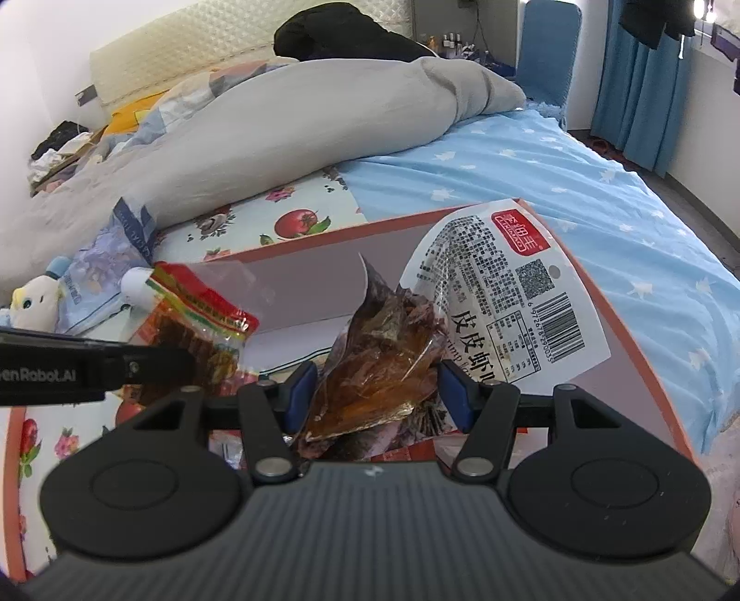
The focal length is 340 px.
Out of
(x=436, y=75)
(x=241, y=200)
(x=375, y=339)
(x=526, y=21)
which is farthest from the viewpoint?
(x=526, y=21)

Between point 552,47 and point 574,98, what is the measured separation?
26.07 inches

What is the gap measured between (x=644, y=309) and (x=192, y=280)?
456 mm

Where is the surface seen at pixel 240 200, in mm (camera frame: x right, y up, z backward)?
(-246, 154, -573)

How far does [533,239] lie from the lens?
146 mm

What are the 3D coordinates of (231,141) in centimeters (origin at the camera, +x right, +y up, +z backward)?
(-27.8, 27.6, -57.6)

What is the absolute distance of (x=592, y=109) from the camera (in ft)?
5.581

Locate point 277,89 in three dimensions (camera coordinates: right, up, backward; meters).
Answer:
(-0.226, 0.448, -0.670)

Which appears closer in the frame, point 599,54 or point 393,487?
point 393,487

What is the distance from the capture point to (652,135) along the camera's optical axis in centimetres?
137.8

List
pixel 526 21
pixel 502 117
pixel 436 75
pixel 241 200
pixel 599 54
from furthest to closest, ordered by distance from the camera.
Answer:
1. pixel 599 54
2. pixel 526 21
3. pixel 502 117
4. pixel 436 75
5. pixel 241 200

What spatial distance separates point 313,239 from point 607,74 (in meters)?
2.291

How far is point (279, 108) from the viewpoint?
62.8 cm

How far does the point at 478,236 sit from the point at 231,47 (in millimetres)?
1859

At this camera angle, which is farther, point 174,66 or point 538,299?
point 174,66

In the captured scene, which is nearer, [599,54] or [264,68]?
[264,68]

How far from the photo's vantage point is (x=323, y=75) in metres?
0.693

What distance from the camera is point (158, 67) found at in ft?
4.121

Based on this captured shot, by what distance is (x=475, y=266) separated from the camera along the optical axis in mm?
148

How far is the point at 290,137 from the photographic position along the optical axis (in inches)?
22.12

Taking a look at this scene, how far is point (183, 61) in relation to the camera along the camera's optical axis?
128.8cm

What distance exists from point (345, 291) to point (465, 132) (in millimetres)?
527

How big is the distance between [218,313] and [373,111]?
55.4 cm
